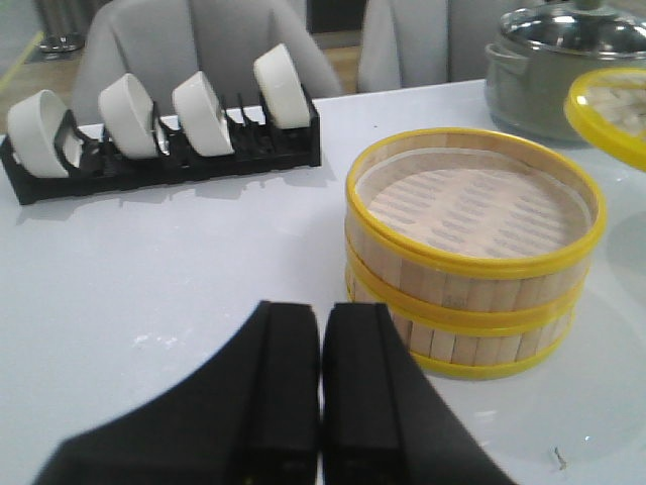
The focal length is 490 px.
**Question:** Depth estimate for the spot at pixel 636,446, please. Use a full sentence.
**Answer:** Measured from the camera, the spot at pixel 636,446 is 14.7 inches away.

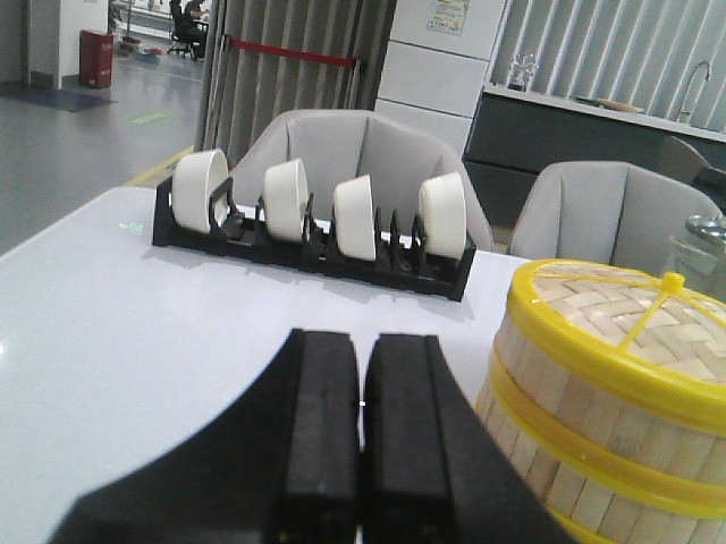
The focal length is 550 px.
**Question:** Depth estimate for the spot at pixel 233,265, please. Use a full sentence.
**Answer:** Measured from the camera, the spot at pixel 233,265 is 27.2 inches away.

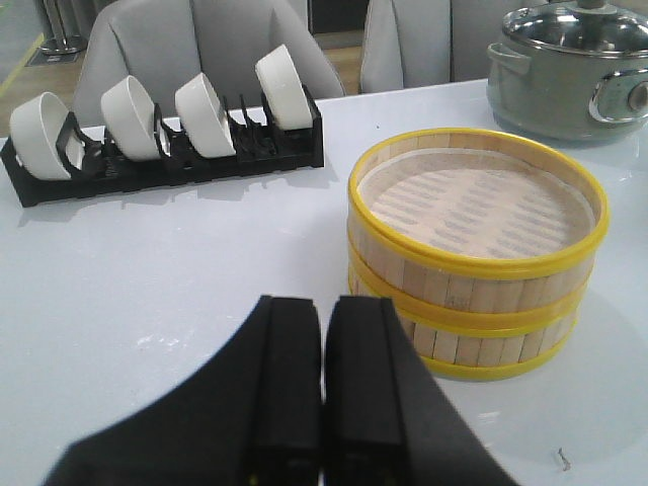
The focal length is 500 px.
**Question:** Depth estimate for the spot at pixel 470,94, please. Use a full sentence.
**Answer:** Measured from the camera, the spot at pixel 470,94 is 35.6 inches away.

